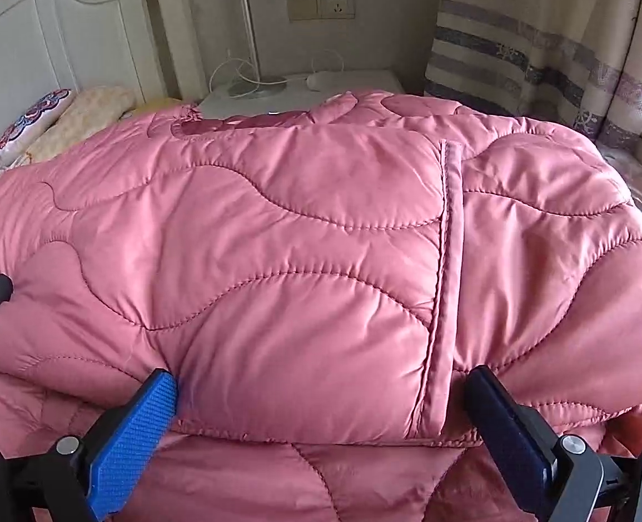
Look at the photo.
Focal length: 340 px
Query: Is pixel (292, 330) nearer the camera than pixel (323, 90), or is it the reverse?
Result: pixel (292, 330)
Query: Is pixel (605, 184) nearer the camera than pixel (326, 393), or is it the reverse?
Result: pixel (326, 393)
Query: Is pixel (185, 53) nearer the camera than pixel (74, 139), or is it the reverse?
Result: pixel (74, 139)
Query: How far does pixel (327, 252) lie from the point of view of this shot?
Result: 0.105 meters
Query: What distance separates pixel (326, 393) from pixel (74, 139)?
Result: 0.876 meters
